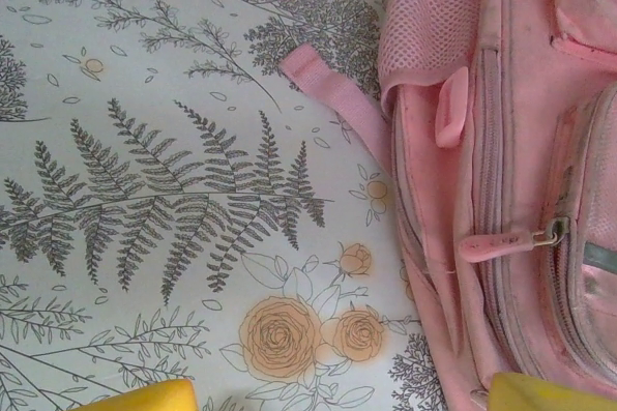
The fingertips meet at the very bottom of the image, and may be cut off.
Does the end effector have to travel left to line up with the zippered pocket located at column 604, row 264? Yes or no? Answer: no
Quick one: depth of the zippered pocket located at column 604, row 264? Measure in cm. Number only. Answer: 16.7
